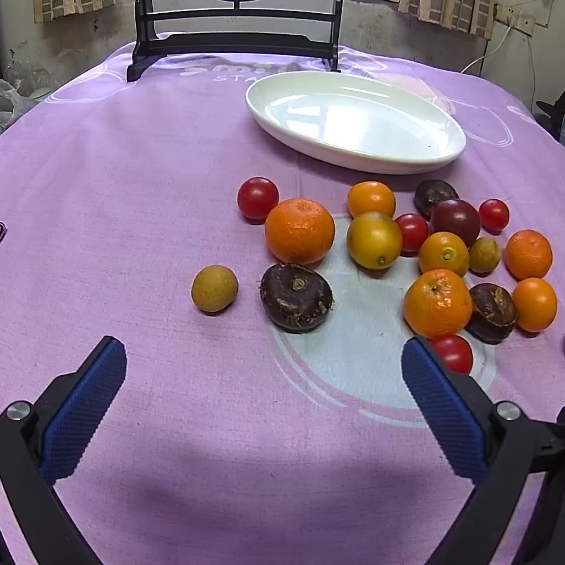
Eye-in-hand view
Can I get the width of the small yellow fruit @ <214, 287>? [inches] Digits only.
1.0
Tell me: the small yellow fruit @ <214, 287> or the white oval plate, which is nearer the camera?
small yellow fruit
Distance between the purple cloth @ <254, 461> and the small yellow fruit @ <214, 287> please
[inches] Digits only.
3.8
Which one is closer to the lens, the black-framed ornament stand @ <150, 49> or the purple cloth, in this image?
purple cloth
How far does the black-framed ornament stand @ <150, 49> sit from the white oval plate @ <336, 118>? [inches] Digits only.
15.6
